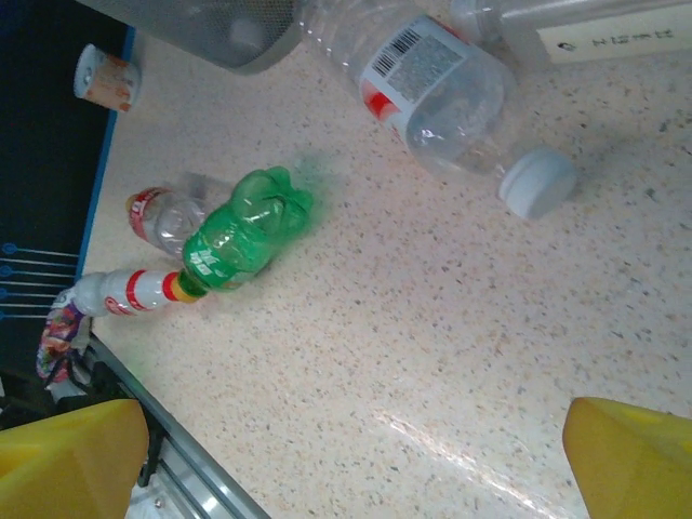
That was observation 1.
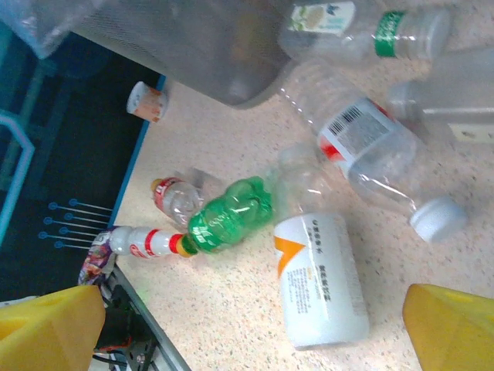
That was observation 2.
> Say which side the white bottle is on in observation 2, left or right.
right
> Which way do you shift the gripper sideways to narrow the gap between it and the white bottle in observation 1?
left
